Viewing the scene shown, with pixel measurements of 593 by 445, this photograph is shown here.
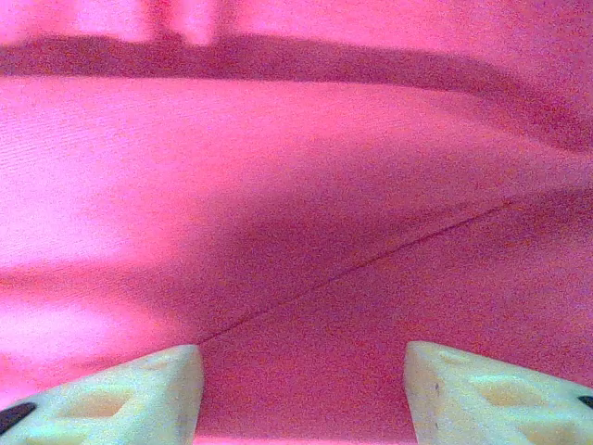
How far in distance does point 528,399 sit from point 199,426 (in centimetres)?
8.0

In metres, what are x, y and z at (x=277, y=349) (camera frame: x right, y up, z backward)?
(-0.006, -0.035, -0.098)

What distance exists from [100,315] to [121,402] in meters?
0.032

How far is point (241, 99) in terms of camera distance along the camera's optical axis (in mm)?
91

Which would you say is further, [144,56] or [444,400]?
[144,56]

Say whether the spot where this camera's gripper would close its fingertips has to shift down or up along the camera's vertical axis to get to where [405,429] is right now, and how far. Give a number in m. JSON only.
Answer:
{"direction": "down", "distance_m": 0.020}

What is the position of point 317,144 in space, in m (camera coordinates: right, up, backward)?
(0.005, 0.020, -0.092)

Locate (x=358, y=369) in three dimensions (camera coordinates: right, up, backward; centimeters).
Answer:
(1.6, -4.0, -9.7)

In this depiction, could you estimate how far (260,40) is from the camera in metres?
0.094

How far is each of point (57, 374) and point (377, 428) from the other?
8.6 cm

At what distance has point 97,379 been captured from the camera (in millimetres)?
72

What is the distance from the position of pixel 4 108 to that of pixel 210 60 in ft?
0.174

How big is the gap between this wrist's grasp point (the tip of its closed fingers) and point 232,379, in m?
0.021

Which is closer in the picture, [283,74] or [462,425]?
[462,425]

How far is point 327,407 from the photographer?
3.84 inches

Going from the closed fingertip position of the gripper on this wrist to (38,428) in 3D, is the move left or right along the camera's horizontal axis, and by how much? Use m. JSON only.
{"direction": "left", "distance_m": 0.043}

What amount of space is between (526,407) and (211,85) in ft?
0.310

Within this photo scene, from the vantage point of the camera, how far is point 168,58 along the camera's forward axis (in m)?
0.094

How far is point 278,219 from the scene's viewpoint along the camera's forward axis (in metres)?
0.095

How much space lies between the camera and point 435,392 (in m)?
0.075

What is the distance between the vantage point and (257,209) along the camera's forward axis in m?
0.095

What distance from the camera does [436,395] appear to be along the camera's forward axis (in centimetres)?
7.4

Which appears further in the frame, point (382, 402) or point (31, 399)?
point (382, 402)

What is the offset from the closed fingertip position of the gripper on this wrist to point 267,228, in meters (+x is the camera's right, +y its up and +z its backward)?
(-0.010, 0.034, -0.002)

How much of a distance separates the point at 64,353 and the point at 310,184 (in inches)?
3.09
